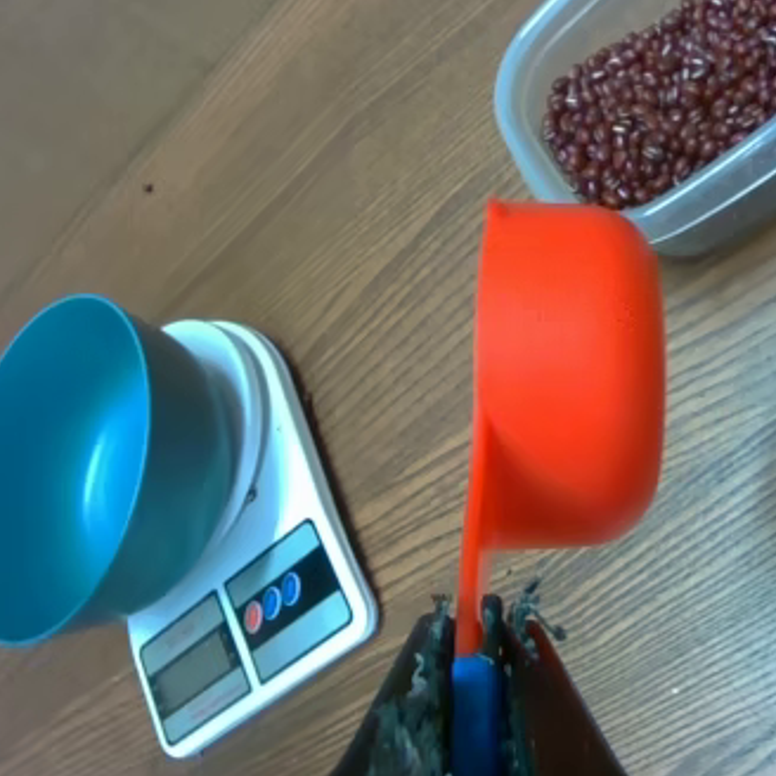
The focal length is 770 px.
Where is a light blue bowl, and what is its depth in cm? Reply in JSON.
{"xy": [93, 476], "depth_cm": 43.9}
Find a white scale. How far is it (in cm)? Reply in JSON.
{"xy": [266, 613], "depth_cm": 37.8}
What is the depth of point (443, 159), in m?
0.417
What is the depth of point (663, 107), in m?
0.289
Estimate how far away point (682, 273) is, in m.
0.326
